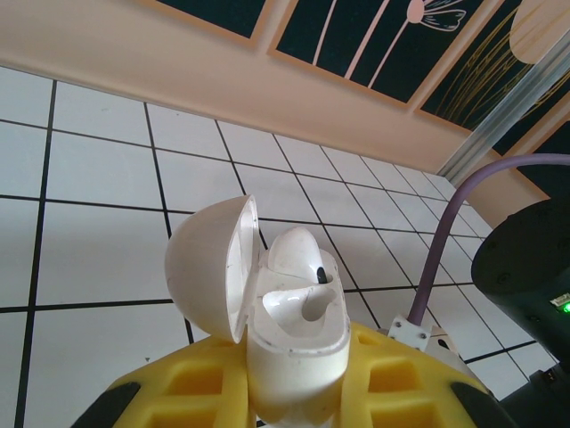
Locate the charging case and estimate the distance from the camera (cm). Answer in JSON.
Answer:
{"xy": [298, 342], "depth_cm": 6.3}

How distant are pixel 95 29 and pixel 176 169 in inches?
8.10

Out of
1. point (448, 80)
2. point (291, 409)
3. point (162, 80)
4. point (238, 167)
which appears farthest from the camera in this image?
point (448, 80)

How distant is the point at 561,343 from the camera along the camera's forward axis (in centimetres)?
14.6

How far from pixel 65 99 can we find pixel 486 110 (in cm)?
81.7

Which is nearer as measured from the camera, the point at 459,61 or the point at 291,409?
the point at 291,409

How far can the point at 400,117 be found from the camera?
71.0 cm

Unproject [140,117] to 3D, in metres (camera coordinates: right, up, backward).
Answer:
(-0.176, 0.121, -0.431)

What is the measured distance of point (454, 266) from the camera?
54.4 centimetres

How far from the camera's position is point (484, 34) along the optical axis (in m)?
0.632

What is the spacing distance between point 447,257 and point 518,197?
0.359 m

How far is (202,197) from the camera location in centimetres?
38.0

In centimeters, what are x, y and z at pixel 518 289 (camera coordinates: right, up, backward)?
(9.7, -3.0, -14.3)

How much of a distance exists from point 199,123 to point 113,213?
0.724ft

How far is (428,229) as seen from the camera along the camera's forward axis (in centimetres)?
59.4

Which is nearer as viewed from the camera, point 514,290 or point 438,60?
point 514,290

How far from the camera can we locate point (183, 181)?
0.384 metres

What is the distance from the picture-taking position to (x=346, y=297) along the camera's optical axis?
375 mm
